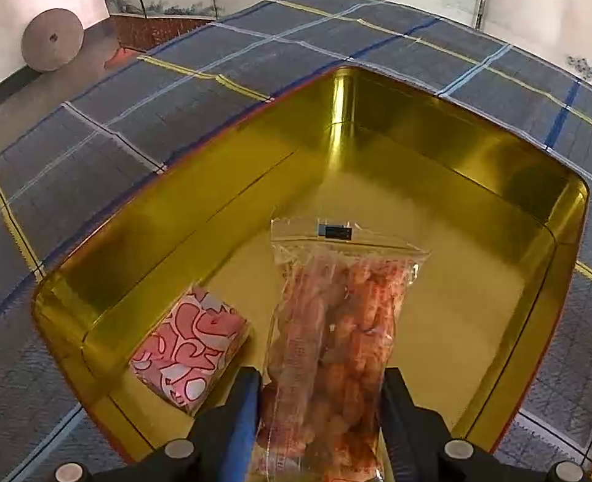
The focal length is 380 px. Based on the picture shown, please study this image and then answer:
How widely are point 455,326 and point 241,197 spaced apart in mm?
141

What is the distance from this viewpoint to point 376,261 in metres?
0.120

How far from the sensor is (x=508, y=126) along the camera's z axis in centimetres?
27.5

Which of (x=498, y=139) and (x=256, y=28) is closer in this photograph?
(x=498, y=139)

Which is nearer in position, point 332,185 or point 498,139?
point 498,139

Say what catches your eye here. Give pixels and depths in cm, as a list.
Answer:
- gold tin (527, 170): 18.9 cm
- pink packet (189, 353): 14.1 cm

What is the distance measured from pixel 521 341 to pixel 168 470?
15.9cm

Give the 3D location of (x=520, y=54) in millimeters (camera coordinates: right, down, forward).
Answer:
(282, -249, 383)

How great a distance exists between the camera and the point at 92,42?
90.02 inches

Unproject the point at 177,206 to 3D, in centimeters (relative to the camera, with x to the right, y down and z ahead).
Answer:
(-6.1, -1.8, 18.8)

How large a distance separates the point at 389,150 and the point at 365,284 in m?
0.159

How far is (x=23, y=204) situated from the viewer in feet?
0.813

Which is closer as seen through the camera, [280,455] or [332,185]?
[280,455]

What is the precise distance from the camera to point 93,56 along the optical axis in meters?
2.110

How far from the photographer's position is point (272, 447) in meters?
0.093

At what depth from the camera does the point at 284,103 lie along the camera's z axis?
0.210 meters

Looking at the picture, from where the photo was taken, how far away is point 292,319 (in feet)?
0.370

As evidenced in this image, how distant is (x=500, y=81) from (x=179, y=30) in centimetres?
158.9
